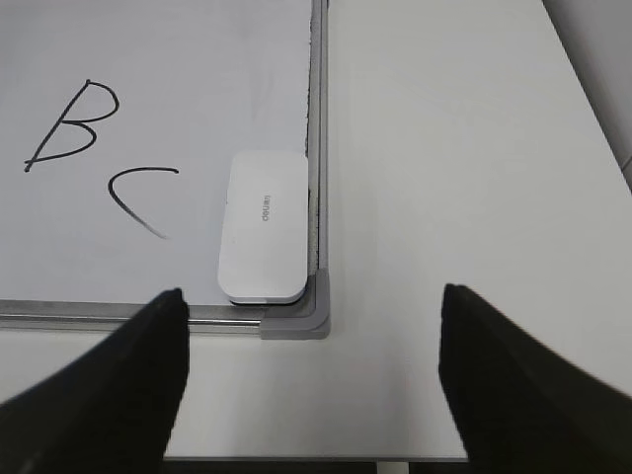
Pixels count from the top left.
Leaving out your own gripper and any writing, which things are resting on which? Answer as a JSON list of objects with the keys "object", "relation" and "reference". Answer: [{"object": "white eraser", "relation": "on", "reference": "whiteboard"}, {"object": "whiteboard", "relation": "on", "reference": "white table"}]
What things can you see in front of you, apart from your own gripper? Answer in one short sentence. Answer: I can see a framed whiteboard with handwriting on it, a white eraser and a white table.
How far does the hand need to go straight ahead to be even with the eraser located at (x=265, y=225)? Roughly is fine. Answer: The approach-axis offset between the TCP and the eraser located at (x=265, y=225) is 22 cm.
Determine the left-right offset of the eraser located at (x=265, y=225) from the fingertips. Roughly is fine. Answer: To be in line with the eraser located at (x=265, y=225), the fingertips should slide 3 cm left.
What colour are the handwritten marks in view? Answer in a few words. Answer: Black
